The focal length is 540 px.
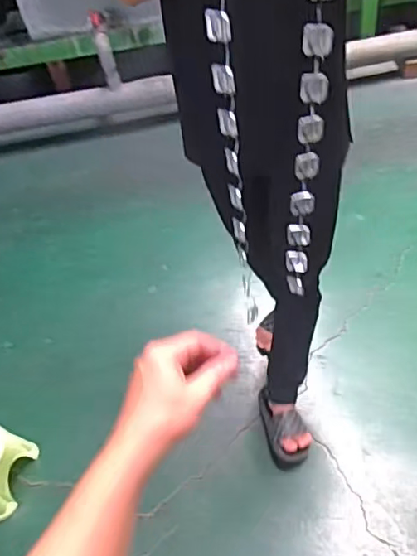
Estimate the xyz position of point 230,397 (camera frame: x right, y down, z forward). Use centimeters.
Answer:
(6.7, 35.4, 156.2)

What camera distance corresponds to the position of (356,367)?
170.3 cm

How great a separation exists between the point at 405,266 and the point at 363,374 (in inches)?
20.17

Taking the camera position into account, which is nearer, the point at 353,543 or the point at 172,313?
the point at 353,543

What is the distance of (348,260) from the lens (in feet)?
6.549

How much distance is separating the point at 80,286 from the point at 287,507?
1.120m

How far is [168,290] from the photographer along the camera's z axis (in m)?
2.074

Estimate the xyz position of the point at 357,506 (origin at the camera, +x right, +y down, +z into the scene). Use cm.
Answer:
(38.6, 59.7, 130.4)

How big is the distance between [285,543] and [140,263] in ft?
4.126

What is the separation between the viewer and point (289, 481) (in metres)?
1.371

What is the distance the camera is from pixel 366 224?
2.153m

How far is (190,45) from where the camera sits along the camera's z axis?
3.471 ft

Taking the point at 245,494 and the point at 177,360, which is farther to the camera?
the point at 245,494

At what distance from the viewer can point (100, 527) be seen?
361 millimetres

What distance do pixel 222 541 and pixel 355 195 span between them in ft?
4.965

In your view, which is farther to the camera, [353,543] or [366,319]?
[366,319]

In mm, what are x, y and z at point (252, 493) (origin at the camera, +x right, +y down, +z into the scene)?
(115, 577, 1379)

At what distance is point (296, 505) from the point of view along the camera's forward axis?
52.46 inches

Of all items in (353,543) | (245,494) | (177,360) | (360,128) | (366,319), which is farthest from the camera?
(360,128)

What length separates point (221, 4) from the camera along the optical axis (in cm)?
73.3

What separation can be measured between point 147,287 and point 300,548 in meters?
1.121

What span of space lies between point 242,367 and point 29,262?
0.962 meters

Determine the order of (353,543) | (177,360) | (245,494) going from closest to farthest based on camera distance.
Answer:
(177,360) → (353,543) → (245,494)
